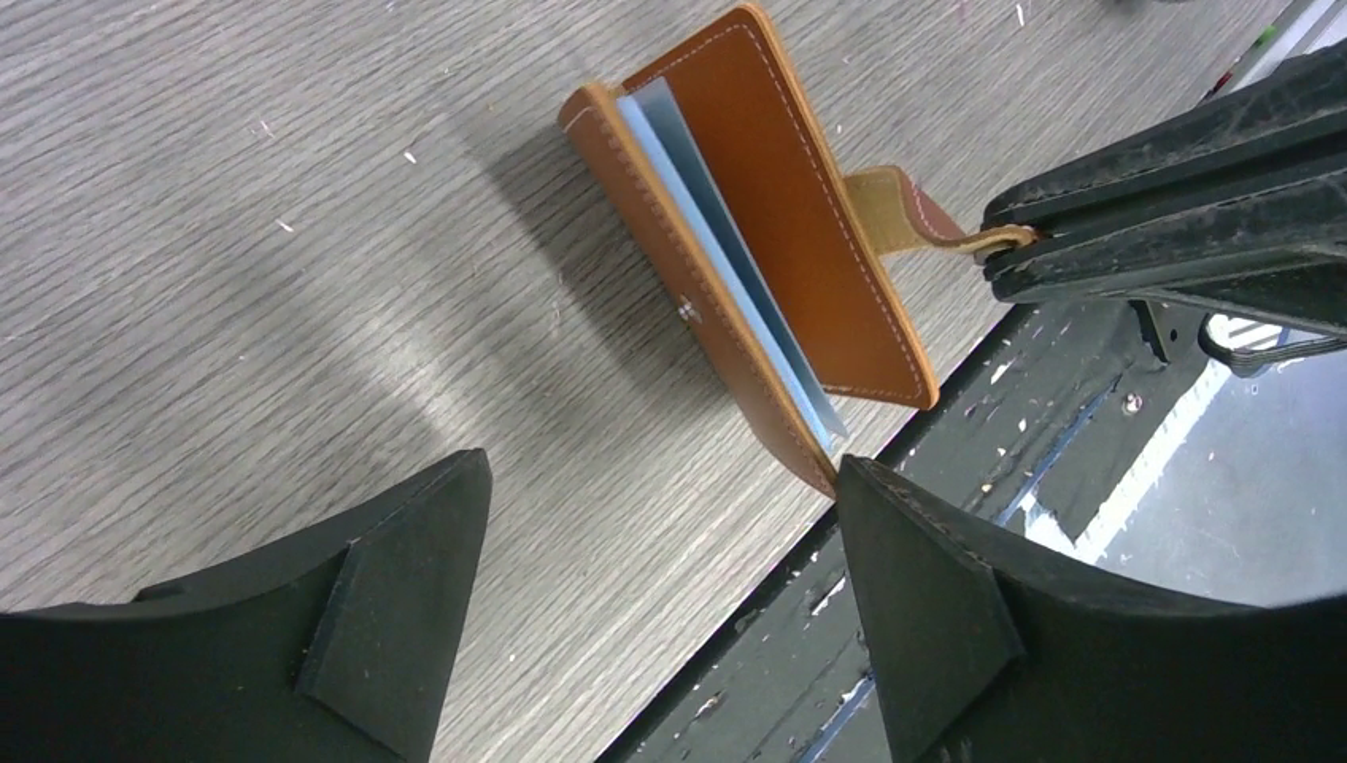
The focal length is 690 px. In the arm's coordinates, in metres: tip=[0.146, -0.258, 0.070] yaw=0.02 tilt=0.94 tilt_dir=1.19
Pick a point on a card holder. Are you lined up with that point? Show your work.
Card holder: at (820, 221)
Where the gripper would land if lowered straight down: (567, 440)
Gap right in the image ≈ 0.032 m
Gap up in the image ≈ 0.053 m
Image right, in the arm's axes = (cos(yaw), sin(yaw)) = (cos(0.02), sin(0.02)) = (1.000, 0.020)
Image up, in the arm's axes = (-sin(yaw), cos(yaw)) = (-0.020, 1.000)
Move = gap right · image right + gap up · image up = 0.032 · (1.000, 0.020) + 0.053 · (-0.020, 1.000) = (0.031, 0.054) m
Target = tip + move = (0.146, -0.258) + (0.031, 0.054) = (0.177, -0.204) m
Distance to move = √(0.031² + 0.054²) = 0.062 m
Lined up (within 0.02 m)? 0.062 ≥ 0.02, so no
